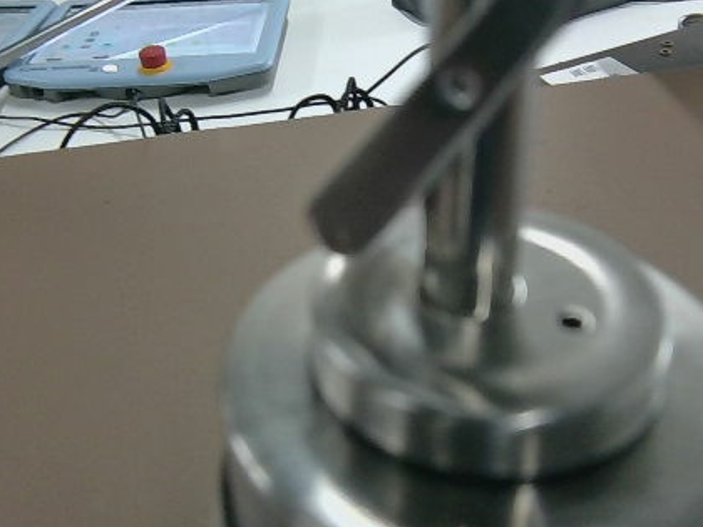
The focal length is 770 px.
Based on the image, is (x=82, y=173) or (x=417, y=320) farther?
(x=82, y=173)

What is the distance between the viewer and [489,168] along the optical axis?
0.391 ft

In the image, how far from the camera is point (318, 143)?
1.848ft

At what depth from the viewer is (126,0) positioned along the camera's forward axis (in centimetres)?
91.6

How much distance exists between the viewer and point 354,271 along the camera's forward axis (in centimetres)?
14.1

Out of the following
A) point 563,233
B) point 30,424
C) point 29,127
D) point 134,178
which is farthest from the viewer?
point 29,127

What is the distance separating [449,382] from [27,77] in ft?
2.73

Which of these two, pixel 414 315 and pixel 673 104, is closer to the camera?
pixel 414 315

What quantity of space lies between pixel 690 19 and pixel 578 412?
0.81 meters

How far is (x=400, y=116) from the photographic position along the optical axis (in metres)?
0.11

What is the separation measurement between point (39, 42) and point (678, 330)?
2.839ft

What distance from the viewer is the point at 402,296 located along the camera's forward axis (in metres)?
0.14

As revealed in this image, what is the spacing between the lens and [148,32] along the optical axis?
2.969 feet

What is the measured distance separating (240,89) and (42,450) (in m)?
0.53

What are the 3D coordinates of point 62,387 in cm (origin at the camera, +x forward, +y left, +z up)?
(40.3, 14.7, -6.3)

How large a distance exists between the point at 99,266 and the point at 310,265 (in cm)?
34.9

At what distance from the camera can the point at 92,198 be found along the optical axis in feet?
1.73

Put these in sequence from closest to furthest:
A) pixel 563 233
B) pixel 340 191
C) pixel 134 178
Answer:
pixel 340 191
pixel 563 233
pixel 134 178

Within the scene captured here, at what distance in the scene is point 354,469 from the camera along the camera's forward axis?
0.12 m

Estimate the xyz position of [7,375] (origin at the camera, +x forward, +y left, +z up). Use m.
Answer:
(0.411, 0.179, -0.058)

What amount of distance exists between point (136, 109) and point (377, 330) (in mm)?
708

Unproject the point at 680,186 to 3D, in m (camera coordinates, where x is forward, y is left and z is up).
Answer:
(0.499, -0.215, 0.050)

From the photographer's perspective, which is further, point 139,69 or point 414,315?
point 139,69
